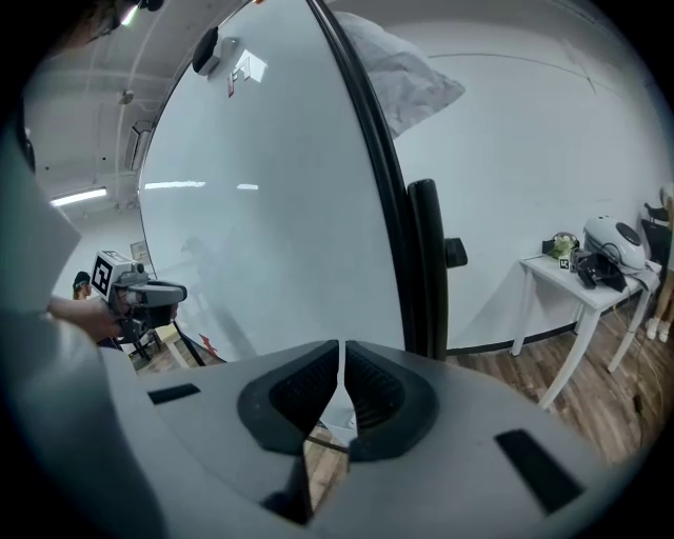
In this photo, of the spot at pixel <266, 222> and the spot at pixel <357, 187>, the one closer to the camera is the spot at pixel <357, 187>.
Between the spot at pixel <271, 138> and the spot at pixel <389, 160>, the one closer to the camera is the spot at pixel <389, 160>.
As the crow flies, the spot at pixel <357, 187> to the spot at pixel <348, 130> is 2 inches.
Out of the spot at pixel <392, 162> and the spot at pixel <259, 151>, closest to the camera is the spot at pixel <392, 162>.
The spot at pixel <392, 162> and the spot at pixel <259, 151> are 6 inches apart.
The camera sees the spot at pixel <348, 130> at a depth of 4 inches.
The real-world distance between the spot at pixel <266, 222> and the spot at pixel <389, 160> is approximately 6 inches.
